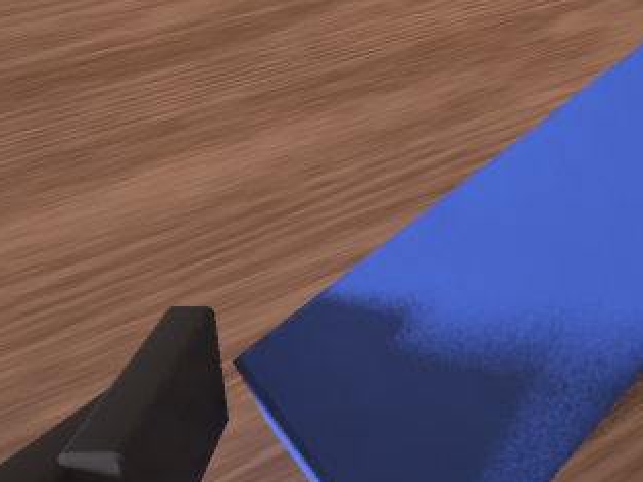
> Any idea how far the point at (370, 231) is from the block at pixel (523, 309)?
7.7 cm
> Any idea how far the point at (390, 119) is from the point at (505, 282)?
9.7 cm
> Any idea how far the point at (127, 272) is from the point at (552, 64)?
14.4 cm
